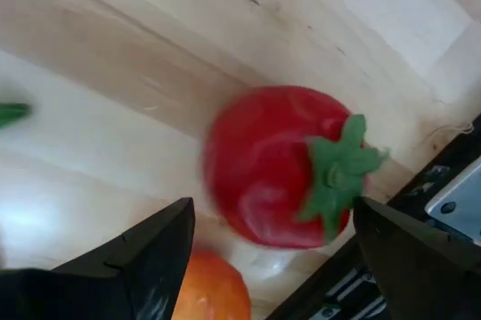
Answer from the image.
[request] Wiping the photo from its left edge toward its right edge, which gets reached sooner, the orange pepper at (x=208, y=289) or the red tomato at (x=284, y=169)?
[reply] the orange pepper
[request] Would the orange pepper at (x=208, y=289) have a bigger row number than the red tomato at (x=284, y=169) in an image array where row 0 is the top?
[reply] yes
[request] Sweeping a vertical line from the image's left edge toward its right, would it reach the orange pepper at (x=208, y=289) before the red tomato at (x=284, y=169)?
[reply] yes
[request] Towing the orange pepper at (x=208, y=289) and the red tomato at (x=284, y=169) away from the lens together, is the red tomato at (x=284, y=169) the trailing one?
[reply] yes
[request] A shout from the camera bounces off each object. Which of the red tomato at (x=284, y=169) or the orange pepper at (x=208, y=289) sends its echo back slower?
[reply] the orange pepper
